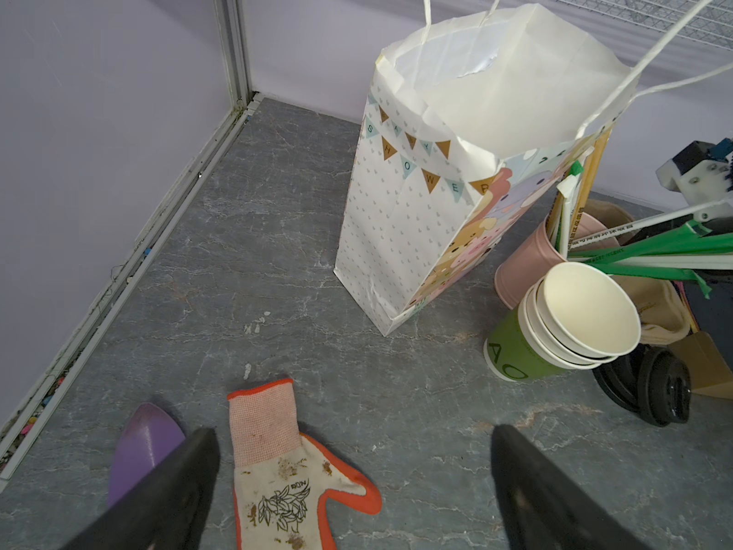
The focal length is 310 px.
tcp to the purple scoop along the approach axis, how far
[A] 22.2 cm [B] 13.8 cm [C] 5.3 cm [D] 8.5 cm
[B] 13.8 cm
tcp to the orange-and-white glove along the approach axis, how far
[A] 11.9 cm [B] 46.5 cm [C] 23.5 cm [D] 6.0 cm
[A] 11.9 cm
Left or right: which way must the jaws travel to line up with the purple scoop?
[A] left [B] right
[A] left
